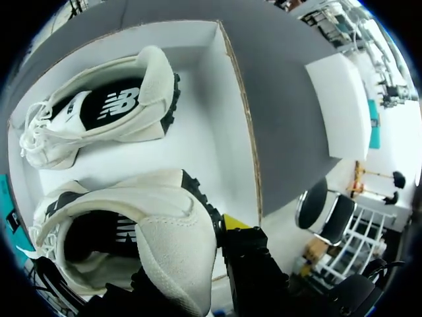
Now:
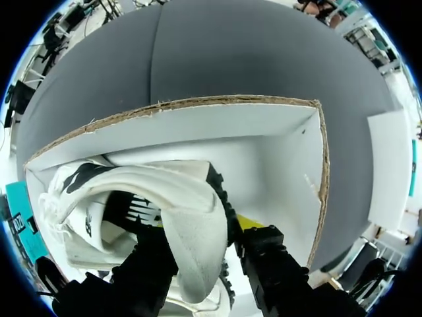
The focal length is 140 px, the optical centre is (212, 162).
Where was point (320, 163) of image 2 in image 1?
[223, 41]
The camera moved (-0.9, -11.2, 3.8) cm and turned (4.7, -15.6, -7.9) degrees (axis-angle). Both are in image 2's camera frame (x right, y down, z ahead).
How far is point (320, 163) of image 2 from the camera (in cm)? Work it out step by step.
Same point in image 1: (223, 41)
Lens distortion: too large to triangulate
Estimated depth: about 6.6 cm
